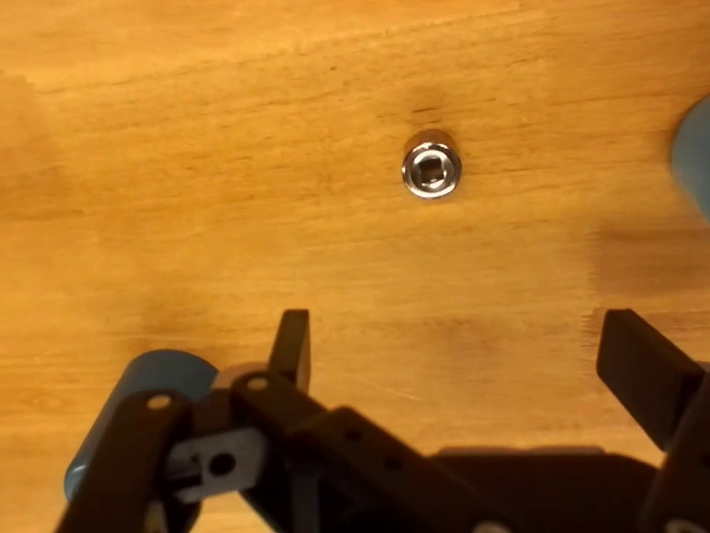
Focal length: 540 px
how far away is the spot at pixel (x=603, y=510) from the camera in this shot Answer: About 3.2 inches.
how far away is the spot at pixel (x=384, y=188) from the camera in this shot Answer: About 11.0 inches.
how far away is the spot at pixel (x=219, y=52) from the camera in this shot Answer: About 10.4 inches.
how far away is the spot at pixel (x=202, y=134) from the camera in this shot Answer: About 11.0 inches.
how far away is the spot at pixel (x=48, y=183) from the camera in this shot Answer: About 12.0 inches.
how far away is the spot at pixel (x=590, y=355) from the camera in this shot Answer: About 12.0 inches.
